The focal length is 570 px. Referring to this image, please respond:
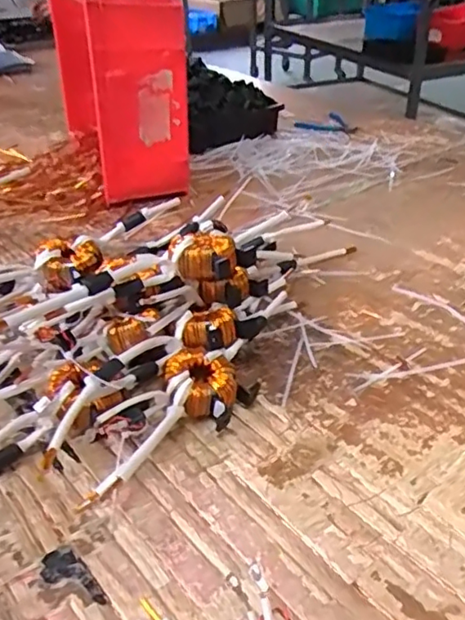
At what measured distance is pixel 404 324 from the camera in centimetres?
66.1

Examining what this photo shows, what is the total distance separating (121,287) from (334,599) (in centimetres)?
34.2

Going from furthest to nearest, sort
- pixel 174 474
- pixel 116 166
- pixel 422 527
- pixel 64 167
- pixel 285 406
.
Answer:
1. pixel 64 167
2. pixel 116 166
3. pixel 285 406
4. pixel 174 474
5. pixel 422 527

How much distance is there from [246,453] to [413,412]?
0.170 metres

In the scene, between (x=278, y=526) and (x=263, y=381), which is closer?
(x=278, y=526)

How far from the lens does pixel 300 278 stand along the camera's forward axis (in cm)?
74.8

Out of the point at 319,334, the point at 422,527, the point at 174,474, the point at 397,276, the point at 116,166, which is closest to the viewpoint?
the point at 422,527

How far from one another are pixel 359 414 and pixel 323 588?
18.3 cm

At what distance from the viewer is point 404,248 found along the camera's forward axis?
801mm

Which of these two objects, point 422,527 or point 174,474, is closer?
point 422,527

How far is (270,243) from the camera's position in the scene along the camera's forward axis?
0.713 m

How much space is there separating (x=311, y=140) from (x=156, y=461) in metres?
0.834

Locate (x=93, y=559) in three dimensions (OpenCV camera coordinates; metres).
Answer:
(-0.104, 0.188, 0.429)

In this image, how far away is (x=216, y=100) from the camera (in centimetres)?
113.1

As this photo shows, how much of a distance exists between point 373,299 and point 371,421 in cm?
20.7

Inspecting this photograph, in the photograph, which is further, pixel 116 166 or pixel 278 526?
pixel 116 166

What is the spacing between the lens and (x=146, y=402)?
526 mm

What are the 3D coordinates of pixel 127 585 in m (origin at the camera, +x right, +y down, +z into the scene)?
(-0.076, 0.202, 0.415)

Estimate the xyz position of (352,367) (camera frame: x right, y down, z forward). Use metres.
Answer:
(0.129, 0.062, 0.602)

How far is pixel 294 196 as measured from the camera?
3.138 feet

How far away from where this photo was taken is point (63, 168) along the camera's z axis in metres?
1.038

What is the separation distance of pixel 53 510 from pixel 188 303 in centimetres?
24.8

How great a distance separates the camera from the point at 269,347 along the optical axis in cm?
63.2
